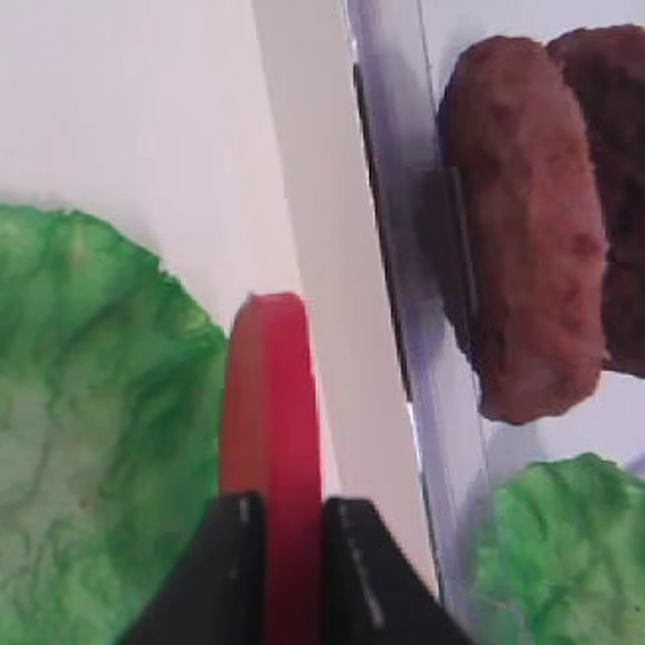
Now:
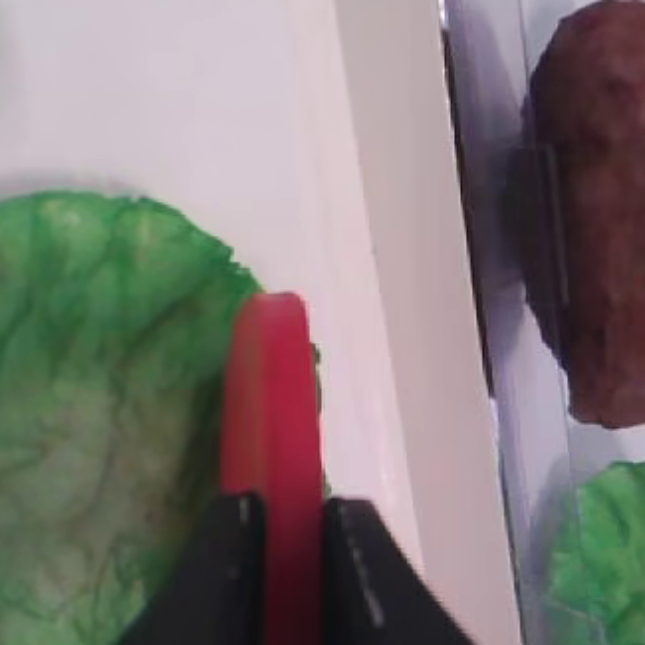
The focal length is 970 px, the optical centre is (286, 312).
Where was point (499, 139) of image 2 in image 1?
[414, 164]
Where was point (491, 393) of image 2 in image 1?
[409, 397]
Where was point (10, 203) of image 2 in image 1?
out of view
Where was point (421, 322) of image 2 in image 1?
[344, 330]
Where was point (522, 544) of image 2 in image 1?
[447, 540]
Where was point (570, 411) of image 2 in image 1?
[480, 410]
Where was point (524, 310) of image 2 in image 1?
[443, 321]
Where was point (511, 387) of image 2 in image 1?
[434, 393]
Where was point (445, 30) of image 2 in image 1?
[357, 65]
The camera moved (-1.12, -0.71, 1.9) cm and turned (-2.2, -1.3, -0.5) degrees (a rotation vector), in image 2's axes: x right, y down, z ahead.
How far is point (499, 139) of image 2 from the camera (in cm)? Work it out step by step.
Same point in image 1: (414, 164)
Lens distortion: small
With the camera's turn undone = (414, 164) rotated by (2.2, 1.3, 0.5) degrees = (439, 126)
Parallax in x = 439 - 499 = -60 px
Pixels from centre = 439 - 286 = 153 px
Depth = (focal length * move right - pixels from centre * move ahead) / parallax = (970 * (-1.12) - 153 * 1.9) / (-60) = (-1086.4 - 290.7) / (-60) = -1377.1 / (-60) = 23.0 cm
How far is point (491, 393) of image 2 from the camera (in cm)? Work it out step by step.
Same point in image 1: (409, 397)
Lens distortion: small
With the camera's turn undone = (409, 397) rotated by (2.2, 1.3, 0.5) degrees = (430, 361)
Parallax in x = 430 - 491 = -61 px
Pixels from centre = 430 - 286 = 144 px
Depth = (focal length * move right - pixels from centre * move ahead) / parallax = (970 * (-1.12) - 144 * 1.9) / (-61) = (-1086.4 - 273.6) / (-61) = -1360 / (-61) = 22.3 cm
